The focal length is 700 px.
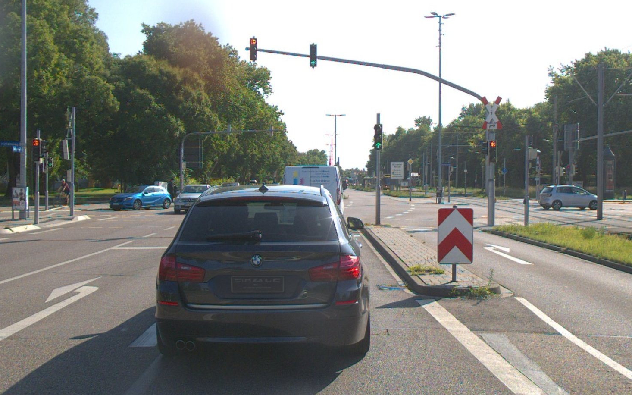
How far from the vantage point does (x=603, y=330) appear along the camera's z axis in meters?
7.55

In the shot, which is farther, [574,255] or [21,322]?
[574,255]

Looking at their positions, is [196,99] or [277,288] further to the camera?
[196,99]

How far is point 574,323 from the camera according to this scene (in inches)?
307

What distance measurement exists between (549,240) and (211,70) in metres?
49.6

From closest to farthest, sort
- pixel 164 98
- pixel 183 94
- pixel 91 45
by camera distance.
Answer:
pixel 91 45 < pixel 183 94 < pixel 164 98

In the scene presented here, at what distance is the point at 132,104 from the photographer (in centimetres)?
5567

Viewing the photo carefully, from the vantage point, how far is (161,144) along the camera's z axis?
55992 millimetres

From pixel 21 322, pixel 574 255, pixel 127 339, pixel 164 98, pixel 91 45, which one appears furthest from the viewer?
pixel 164 98

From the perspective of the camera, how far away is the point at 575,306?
28.9 feet

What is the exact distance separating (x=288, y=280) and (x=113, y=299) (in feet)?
15.1

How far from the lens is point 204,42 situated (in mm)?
66696

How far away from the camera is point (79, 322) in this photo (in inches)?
307

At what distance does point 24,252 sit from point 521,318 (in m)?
12.2

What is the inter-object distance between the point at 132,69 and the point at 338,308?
55.9m

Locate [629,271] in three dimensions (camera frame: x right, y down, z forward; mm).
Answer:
(5804, 1304, 12871)

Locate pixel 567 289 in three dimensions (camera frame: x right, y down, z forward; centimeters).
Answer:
(369, 128, 1017)

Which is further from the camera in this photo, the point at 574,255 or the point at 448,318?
the point at 574,255

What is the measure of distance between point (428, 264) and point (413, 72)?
1618 centimetres

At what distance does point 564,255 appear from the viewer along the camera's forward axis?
15.6 m

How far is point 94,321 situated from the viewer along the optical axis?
25.3ft

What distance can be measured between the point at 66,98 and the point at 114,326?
50110mm

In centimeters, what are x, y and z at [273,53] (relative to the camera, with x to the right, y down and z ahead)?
(-164, -530, 2675)
